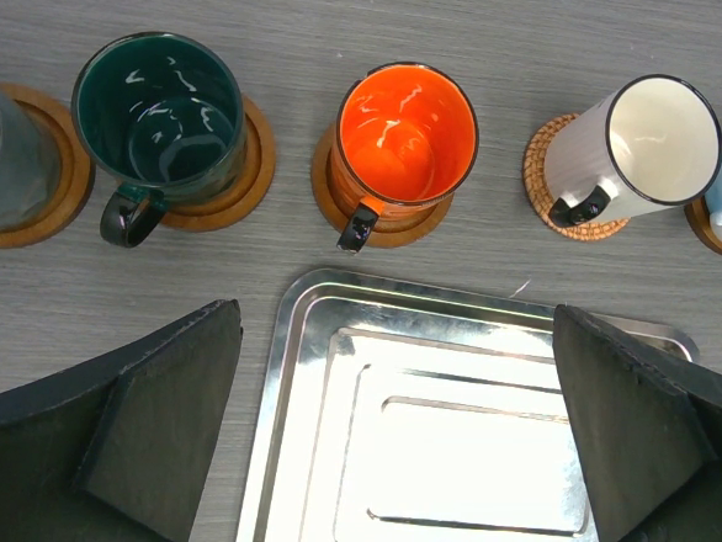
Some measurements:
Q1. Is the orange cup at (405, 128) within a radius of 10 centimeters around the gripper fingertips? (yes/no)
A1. No

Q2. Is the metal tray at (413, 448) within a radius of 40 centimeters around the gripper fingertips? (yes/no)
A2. Yes

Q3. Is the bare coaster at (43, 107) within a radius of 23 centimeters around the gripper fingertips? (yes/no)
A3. No

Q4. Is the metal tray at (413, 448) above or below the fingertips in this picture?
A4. Below

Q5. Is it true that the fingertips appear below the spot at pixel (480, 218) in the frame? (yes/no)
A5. Yes

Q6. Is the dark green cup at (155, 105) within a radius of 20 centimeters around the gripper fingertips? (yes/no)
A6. No

